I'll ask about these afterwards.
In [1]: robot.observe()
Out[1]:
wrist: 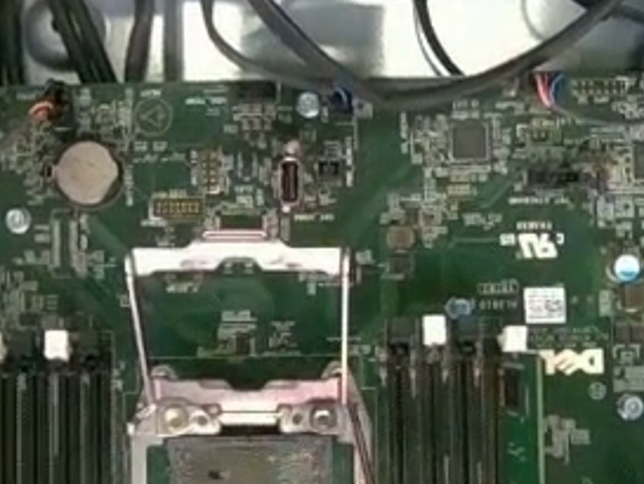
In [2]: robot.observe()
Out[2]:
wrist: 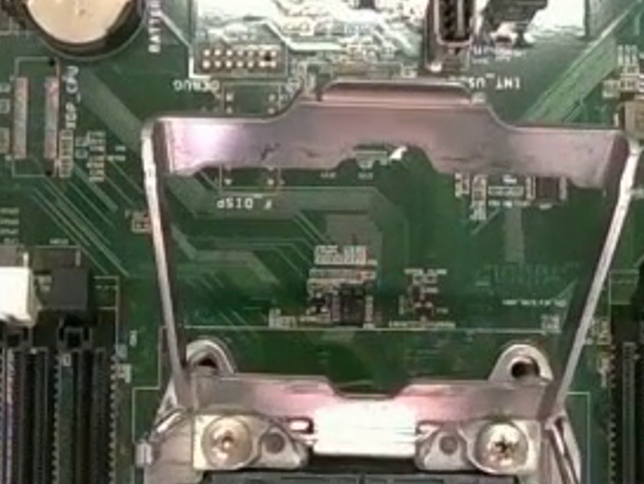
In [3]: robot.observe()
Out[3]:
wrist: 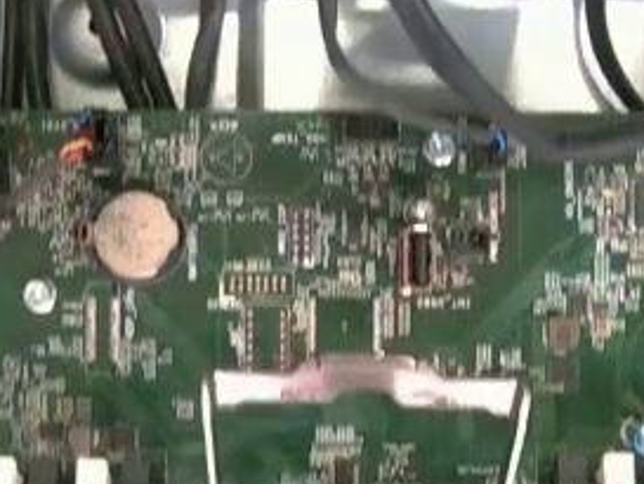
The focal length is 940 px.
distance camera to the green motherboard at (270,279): 22.1 cm
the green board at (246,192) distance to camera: 22.3 cm
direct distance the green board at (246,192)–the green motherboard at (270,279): 2.1 cm
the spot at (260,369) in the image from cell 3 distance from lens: 21.9 cm
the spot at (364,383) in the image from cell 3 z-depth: 21.9 cm
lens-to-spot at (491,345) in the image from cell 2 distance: 16.4 cm
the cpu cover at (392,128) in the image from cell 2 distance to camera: 16.5 cm
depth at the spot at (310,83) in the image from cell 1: 30.2 cm
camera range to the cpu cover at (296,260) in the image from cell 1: 25.4 cm
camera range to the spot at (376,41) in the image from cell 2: 16.9 cm
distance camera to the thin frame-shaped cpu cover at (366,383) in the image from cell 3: 21.9 cm
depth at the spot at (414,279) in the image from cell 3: 20.9 cm
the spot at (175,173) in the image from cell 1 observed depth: 30.3 cm
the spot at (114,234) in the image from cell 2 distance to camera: 16.6 cm
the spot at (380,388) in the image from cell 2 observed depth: 16.4 cm
